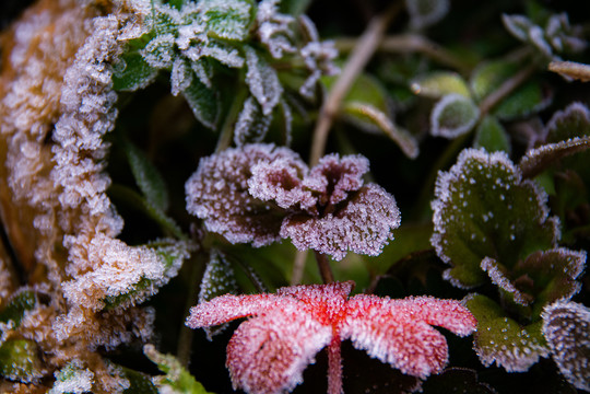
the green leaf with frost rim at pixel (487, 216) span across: 0.7 inches.
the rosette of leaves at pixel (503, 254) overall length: 1.2 inches.
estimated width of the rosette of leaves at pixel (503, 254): 0.7 inches.
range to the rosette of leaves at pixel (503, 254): 4.2 inches.
